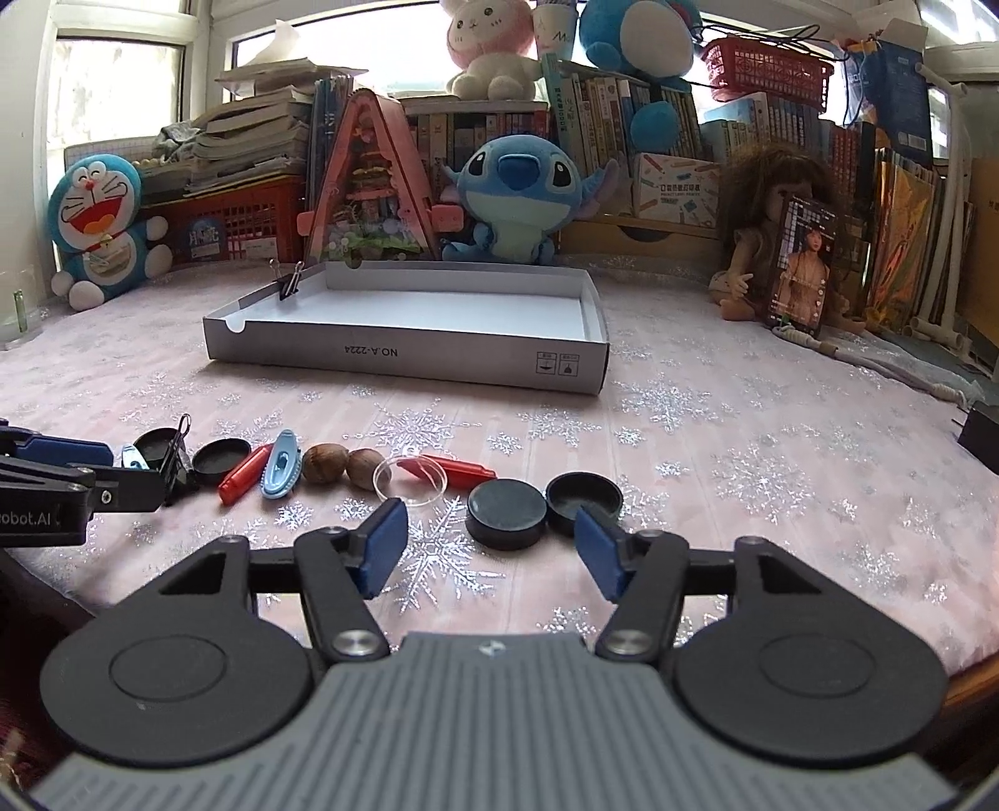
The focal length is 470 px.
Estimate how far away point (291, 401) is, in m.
0.268
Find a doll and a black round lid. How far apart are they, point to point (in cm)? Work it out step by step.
Doll: at (761, 176), depth: about 43.8 cm
Black round lid: at (504, 516), depth: about 17.9 cm
Gap in the image plane: about 43.7 cm
Depth gap = 43.8 - 17.9 = 25.9 cm
Straight-line distance = sqrt(gap in the image plane^2 + depth gap^2) = sqrt(43.7^2 + 25.9^2) = 50.8 cm
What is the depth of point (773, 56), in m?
0.467
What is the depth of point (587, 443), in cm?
24.3
